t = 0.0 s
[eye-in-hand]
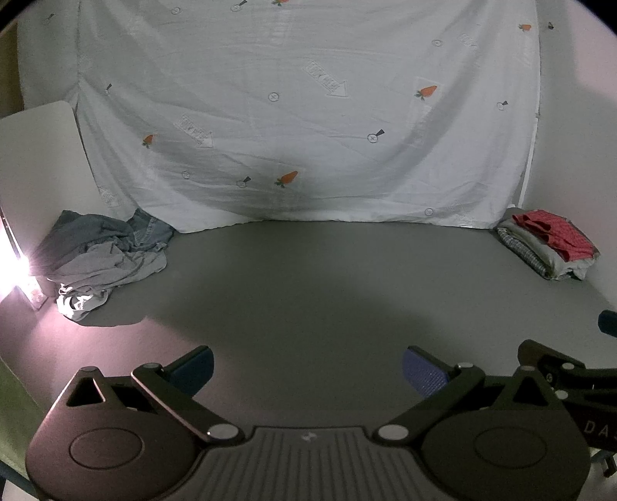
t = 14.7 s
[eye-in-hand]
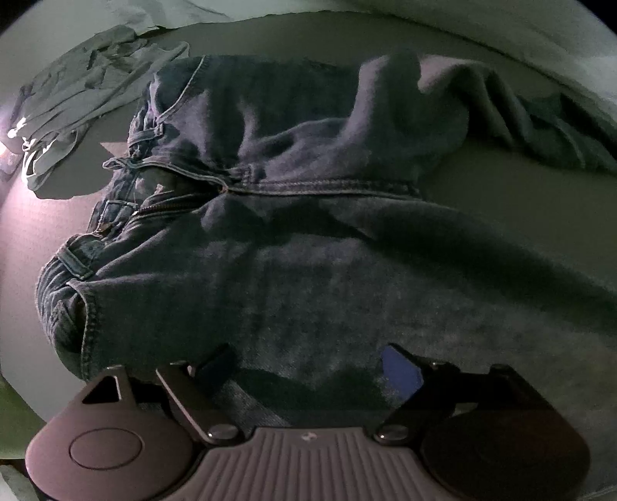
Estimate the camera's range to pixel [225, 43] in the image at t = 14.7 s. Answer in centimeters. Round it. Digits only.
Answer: 34
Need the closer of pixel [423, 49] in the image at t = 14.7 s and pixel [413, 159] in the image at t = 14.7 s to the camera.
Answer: pixel [413, 159] in the image at t = 14.7 s
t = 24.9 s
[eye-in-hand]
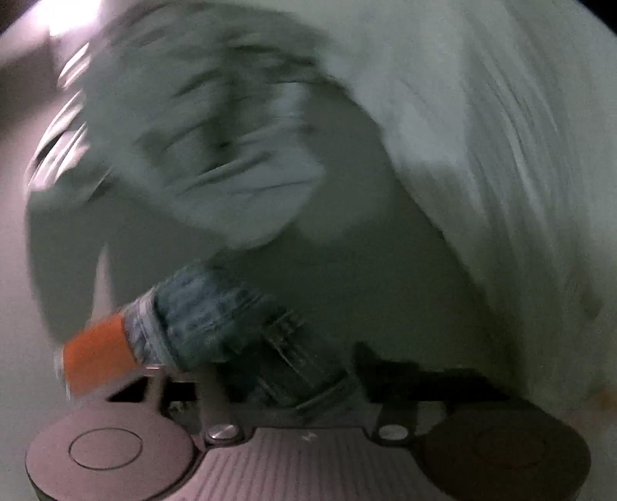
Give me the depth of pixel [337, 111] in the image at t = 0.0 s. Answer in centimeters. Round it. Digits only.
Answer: 67
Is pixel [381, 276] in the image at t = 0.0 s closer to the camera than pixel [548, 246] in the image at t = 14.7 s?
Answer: No
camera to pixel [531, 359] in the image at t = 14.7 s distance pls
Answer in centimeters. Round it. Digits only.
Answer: 15
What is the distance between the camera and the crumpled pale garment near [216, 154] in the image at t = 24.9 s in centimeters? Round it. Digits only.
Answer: 24
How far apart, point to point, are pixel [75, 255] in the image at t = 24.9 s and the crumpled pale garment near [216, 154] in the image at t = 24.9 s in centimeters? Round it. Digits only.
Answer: 17
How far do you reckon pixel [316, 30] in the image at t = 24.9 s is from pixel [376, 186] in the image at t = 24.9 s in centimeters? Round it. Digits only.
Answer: 29
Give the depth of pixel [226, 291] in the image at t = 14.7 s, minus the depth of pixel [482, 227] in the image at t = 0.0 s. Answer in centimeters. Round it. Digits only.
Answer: -66
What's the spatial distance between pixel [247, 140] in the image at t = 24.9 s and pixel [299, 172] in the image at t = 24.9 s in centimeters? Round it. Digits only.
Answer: 7
